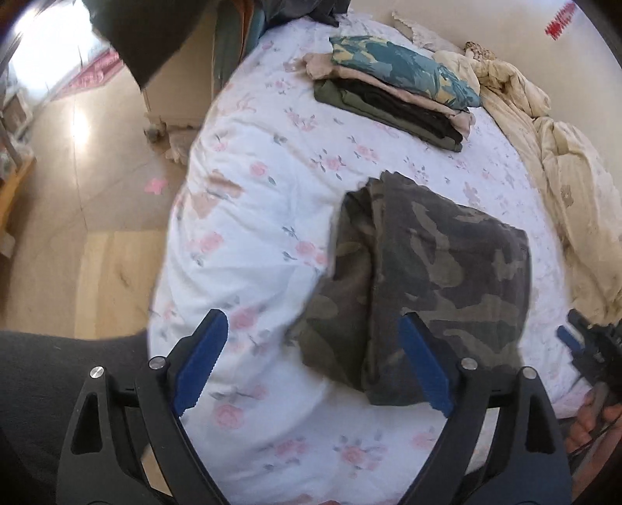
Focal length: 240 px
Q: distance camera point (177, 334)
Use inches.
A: It's about 6.2 in away.
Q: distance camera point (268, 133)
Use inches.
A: It's about 10.8 in away.
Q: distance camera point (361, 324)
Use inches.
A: It's about 7.4 in away.
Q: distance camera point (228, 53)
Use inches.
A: It's about 12.2 in away.
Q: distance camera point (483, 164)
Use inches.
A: It's about 17.1 in away.
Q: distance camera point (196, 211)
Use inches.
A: It's about 8.3 in away.
